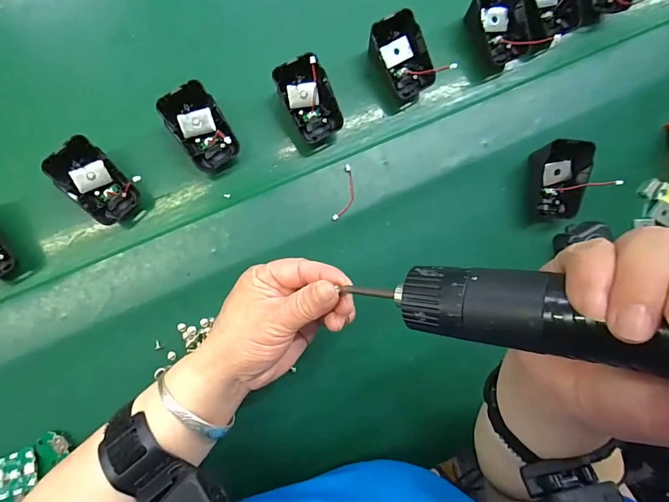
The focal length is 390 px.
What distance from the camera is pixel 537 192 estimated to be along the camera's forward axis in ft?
1.21

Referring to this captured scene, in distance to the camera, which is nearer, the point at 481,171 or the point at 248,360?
the point at 248,360

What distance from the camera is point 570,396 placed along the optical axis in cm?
17.7

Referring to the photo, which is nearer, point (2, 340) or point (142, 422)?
point (142, 422)

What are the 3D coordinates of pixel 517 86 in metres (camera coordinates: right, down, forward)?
(0.183, -0.164, 0.401)

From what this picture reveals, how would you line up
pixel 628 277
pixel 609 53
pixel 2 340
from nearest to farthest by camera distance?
pixel 628 277 < pixel 2 340 < pixel 609 53

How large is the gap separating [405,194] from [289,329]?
18.6cm

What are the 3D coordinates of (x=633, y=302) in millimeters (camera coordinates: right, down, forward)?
(100, 17, 135)

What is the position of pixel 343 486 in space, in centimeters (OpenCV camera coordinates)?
(0.6, 17.4, 28.9)

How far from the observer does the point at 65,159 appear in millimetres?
315

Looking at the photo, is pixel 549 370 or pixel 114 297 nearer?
pixel 549 370

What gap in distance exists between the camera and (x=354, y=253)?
363 mm

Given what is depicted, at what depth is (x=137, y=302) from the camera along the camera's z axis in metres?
0.34

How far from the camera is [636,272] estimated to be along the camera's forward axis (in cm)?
14.0

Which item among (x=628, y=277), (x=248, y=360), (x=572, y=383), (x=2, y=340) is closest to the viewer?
(x=628, y=277)

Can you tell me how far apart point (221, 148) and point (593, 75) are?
14.89 inches

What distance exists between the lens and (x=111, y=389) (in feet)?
1.07

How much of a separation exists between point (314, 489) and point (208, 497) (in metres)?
0.09

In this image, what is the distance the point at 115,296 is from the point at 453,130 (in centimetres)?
34.7

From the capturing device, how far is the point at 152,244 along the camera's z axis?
34.2 centimetres

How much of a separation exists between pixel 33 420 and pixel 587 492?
0.40 metres

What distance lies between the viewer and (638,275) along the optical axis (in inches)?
5.48

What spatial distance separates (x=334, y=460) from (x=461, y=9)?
0.46 meters
